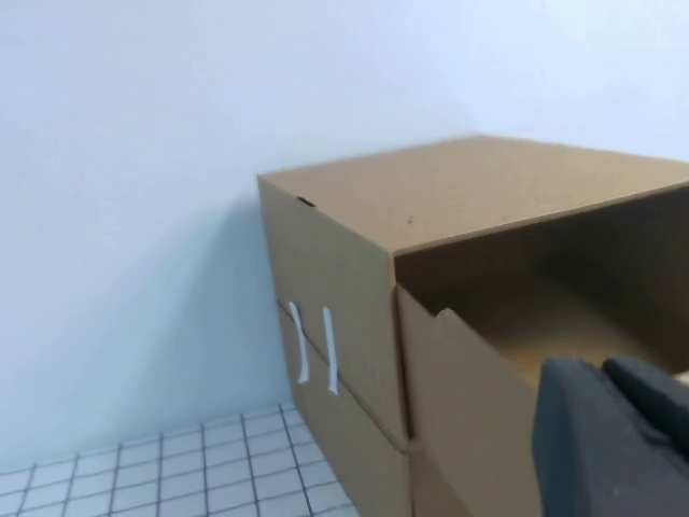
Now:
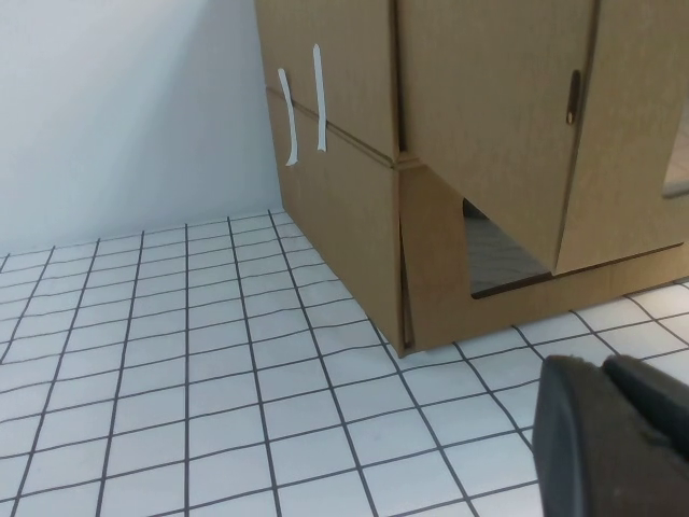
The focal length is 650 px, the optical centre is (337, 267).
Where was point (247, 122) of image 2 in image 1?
[260, 332]
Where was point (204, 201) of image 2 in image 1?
[219, 404]
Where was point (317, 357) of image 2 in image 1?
out of view
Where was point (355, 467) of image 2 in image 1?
out of view
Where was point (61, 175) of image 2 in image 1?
[87, 392]
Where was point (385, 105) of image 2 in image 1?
[393, 400]
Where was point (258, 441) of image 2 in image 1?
out of view
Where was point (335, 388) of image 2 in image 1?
out of view
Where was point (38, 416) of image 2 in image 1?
out of view
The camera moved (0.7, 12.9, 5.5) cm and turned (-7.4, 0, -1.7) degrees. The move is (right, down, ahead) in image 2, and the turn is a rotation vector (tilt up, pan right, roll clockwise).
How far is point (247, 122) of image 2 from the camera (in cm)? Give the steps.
Match in image 1: (260, 332)
Lens distortion: small
Corrected for the turn = (260, 332) rotated by (7.4, 0, 1.7) degrees = (260, 246)
Parallax in y = 246 − 122 = 124 px
Pixels from centre = 246 − 267 = -21 px
Depth = (focal length × move down − pixels from centre × move ahead) ÷ parallax = (650 × 12.9 − (-21) × 5.5) ÷ 124 = (8385 − (-115.5)) ÷ 124 = 8500.5 ÷ 124 = 68.6 cm
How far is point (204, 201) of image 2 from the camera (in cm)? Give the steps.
Match in image 1: (219, 404)
Lens distortion: small
Corrected for the turn = (219, 404) rotated by (7.4, 0, 1.7) degrees = (218, 315)
Parallax in y = 315 − 201 = 114 px
Pixels from centre = 315 − 267 = 48 px
Depth = (focal length × move down − pixels from centre × move ahead) ÷ parallax = (650 × 12.9 − 48 × 5.5) ÷ 114 = (8385 − 264) ÷ 114 = 8121 ÷ 114 = 71.2 cm
